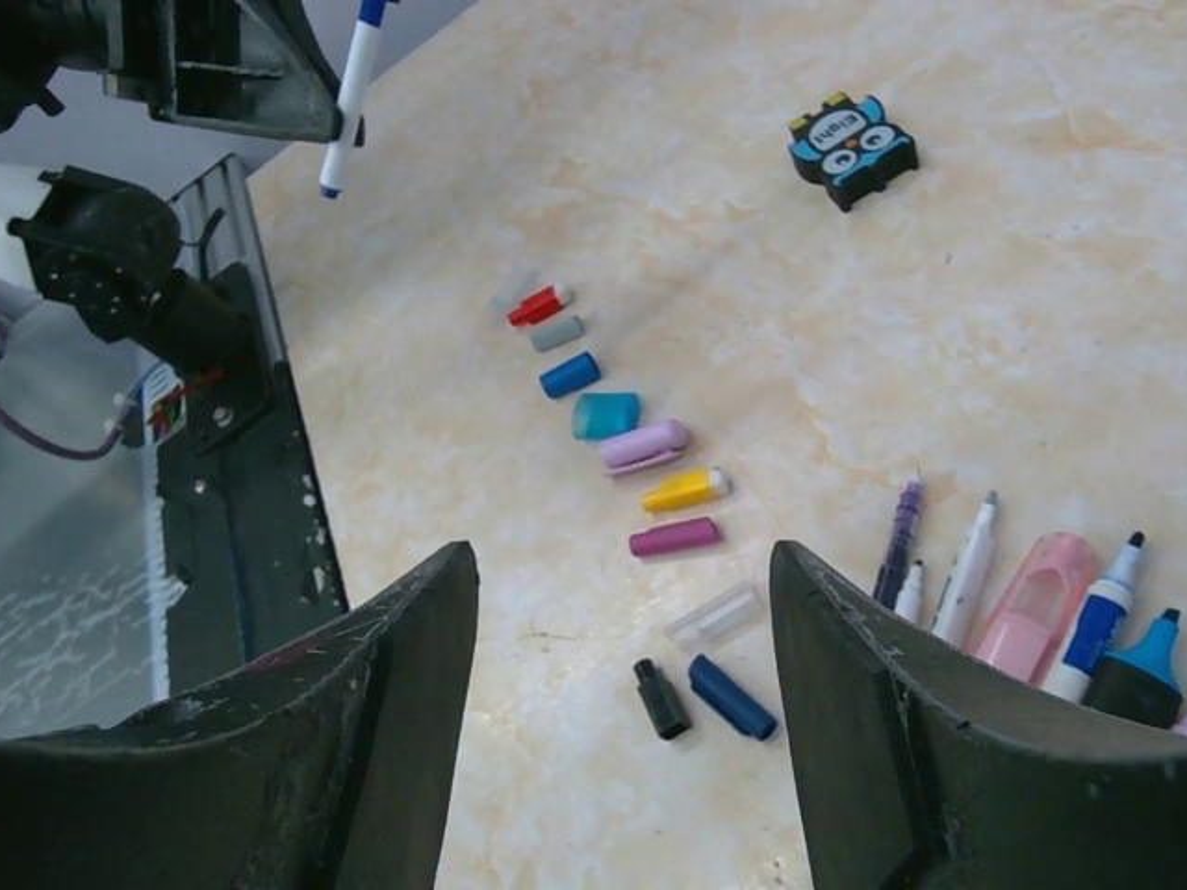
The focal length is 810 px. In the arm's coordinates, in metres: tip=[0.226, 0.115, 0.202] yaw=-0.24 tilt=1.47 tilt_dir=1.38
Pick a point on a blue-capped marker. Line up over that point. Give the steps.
Blue-capped marker: pixel (713, 685)
Where the gripper would land: (830, 771)
Error right in the picture ≈ -0.042 m
Error up in the picture ≈ 0.035 m
Picture right, in the arm's axes = (cos(yaw), sin(yaw)) = (cos(-0.24), sin(-0.24)) = (0.971, -0.238)
Picture up, in the arm's axes = (-sin(yaw), cos(yaw)) = (0.238, 0.971)
Move = error right × picture right + error up × picture up = -0.042 × (0.971, -0.238) + 0.035 × (0.238, 0.971) = (-0.032, 0.044) m
Goal = tip + move = (0.226, 0.115) + (-0.032, 0.044) = (0.194, 0.159) m
Length of the move = √((-0.032)² + 0.044²) = 0.054 m
Lined up to begin with (within 0.02 m)? 0.054 ≥ 0.02, so no
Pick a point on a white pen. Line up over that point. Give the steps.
White pen: pixel (970, 570)
Where the gripper would land: (830, 771)
Error right in the picture ≈ 0.065 m
Error up in the picture ≈ 0.065 m
Picture right, in the arm's axes = (cos(yaw), sin(yaw)) = (cos(-0.24), sin(-0.24)) = (0.971, -0.238)
Picture up, in the arm's axes = (-sin(yaw), cos(yaw)) = (0.238, 0.971)
Move = error right × picture right + error up × picture up = 0.065 × (0.971, -0.238) + 0.065 × (0.238, 0.971) = (0.079, 0.048) m
Goal = tip + move = (0.226, 0.115) + (0.079, 0.048) = (0.305, 0.163) m
Length of the move = √(0.079² + 0.048²) = 0.092 m
Lined up to begin with (within 0.02 m)? 0.092 ≥ 0.02, so no
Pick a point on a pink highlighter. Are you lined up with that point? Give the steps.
Pink highlighter: pixel (1030, 620)
Where the gripper would land: (830, 771)
Error right in the picture ≈ 0.080 m
Error up in the picture ≈ 0.042 m
Picture right, in the arm's axes = (cos(yaw), sin(yaw)) = (cos(-0.24), sin(-0.24)) = (0.971, -0.238)
Picture up, in the arm's axes = (-sin(yaw), cos(yaw)) = (0.238, 0.971)
Move = error right × picture right + error up × picture up = 0.080 × (0.971, -0.238) + 0.042 × (0.238, 0.971) = (0.088, 0.022) m
Goal = tip + move = (0.226, 0.115) + (0.088, 0.022) = (0.314, 0.137) m
Length of the move = √(0.088² + 0.022²) = 0.091 m
Lined up (within 0.02 m)? 0.091 ≥ 0.02, so no
